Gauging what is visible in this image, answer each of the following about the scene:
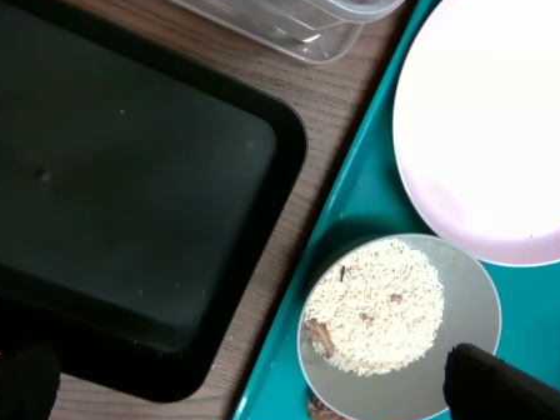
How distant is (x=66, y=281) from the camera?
24.8cm

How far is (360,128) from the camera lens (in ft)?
0.813

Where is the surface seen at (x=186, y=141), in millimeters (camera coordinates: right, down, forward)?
(-56, -41, 242)

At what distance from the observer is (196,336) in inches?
10.54

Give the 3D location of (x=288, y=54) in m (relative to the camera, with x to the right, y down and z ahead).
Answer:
(0.004, -0.091, 0.241)

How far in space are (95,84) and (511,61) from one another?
252 millimetres

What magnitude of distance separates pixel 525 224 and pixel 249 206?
18.2 cm

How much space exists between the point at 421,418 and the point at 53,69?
29.8cm

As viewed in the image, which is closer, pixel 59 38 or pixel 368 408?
pixel 59 38

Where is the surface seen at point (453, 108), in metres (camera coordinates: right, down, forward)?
(0.107, -0.063, 0.259)

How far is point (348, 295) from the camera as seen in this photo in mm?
259

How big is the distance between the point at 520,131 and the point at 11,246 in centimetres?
32.8

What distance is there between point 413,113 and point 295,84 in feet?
0.243

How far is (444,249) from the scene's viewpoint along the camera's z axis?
10.01 inches

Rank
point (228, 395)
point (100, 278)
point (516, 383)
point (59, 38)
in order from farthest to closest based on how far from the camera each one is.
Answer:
point (228, 395) → point (100, 278) → point (59, 38) → point (516, 383)

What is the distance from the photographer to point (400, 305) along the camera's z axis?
265 millimetres

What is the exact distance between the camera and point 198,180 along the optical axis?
248 mm

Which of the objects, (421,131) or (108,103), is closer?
(108,103)

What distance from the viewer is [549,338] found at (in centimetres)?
30.7

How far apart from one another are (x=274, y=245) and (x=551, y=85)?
20.2cm

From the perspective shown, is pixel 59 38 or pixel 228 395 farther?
pixel 228 395

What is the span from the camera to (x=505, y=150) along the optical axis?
10.59 inches

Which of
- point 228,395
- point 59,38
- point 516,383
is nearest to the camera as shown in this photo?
point 516,383
